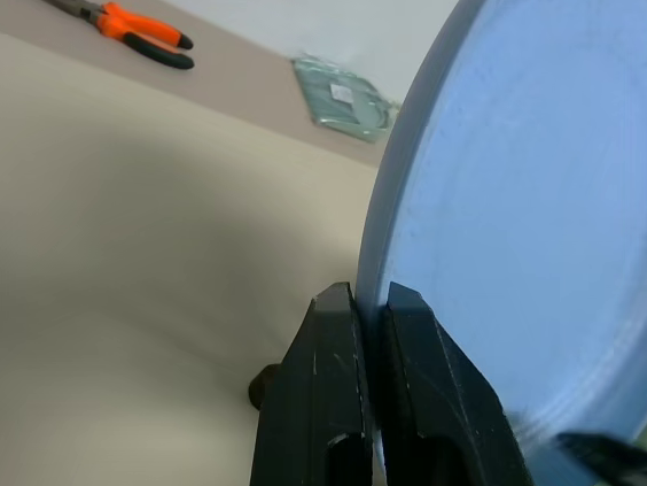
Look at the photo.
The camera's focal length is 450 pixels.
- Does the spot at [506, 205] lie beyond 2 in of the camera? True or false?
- True.
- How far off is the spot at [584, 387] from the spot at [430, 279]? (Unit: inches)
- About 5.0 in.
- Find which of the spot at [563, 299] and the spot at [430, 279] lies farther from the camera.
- The spot at [563, 299].
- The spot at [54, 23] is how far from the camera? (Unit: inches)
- About 15.4 in.
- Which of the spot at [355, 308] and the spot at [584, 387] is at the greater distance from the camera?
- The spot at [584, 387].
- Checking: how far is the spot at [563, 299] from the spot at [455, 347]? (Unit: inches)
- About 4.6 in.
